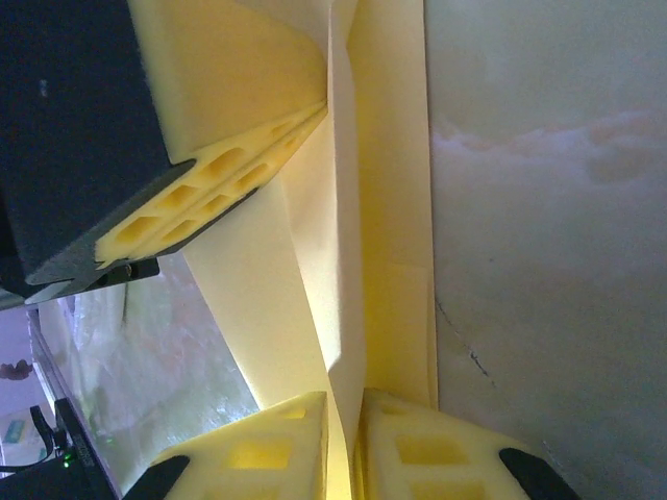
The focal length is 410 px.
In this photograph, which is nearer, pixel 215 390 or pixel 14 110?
pixel 14 110

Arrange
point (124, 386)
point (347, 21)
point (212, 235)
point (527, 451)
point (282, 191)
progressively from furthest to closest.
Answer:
point (124, 386)
point (212, 235)
point (282, 191)
point (347, 21)
point (527, 451)

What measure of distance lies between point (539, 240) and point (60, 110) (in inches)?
3.24

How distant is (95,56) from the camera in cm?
6.7

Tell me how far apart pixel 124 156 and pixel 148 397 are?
193mm

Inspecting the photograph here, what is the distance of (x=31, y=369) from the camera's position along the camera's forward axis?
0.590m

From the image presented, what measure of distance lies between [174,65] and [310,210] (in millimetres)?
46

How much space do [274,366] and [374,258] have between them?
0.052m

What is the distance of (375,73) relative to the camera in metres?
0.085

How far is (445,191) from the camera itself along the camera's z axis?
3.03 inches

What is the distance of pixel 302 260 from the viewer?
107 mm

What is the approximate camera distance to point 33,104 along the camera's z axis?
0.223 feet

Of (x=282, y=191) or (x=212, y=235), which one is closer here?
(x=282, y=191)

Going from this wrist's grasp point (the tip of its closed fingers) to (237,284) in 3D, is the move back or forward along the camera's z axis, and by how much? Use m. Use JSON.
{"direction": "forward", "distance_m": 0.038}

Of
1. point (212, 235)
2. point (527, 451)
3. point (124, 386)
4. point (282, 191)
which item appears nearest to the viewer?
point (527, 451)

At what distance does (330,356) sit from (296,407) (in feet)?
0.072

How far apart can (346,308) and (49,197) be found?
6.2cm

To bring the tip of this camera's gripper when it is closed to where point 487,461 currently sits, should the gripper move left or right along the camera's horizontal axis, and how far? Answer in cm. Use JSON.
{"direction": "right", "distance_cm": 2.1}

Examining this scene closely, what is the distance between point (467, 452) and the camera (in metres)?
0.065

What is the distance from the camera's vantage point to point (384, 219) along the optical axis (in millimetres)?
88

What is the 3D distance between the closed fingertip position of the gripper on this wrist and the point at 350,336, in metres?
0.016

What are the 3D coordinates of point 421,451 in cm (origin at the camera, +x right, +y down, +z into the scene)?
(1.5, 3.5, 7.1)

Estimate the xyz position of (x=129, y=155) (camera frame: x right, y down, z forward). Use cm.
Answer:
(-3.5, -1.6, 6.8)

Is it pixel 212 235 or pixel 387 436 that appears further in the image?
pixel 212 235

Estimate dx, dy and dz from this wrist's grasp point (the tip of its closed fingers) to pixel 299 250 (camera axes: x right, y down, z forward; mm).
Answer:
(-11, -37, 15)

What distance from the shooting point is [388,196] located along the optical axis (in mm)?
86

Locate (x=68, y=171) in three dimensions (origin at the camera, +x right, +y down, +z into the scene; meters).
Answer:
(-0.046, -0.014, 0.068)
